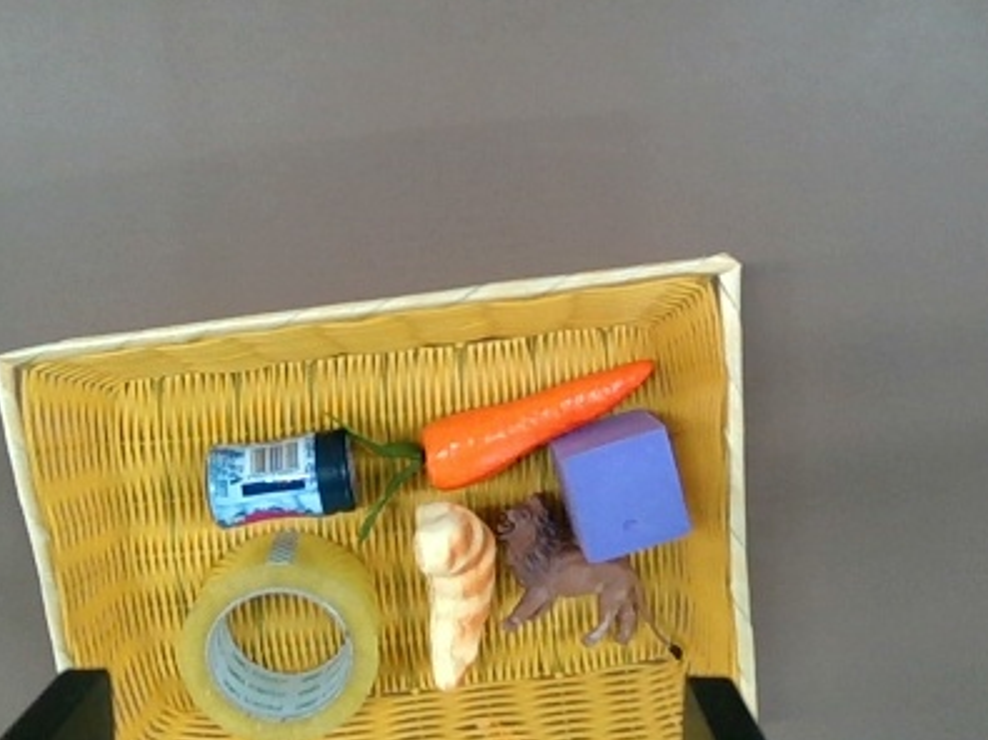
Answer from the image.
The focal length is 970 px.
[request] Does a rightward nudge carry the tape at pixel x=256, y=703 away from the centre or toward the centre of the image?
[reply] toward the centre
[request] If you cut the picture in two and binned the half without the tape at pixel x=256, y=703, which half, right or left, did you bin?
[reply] right
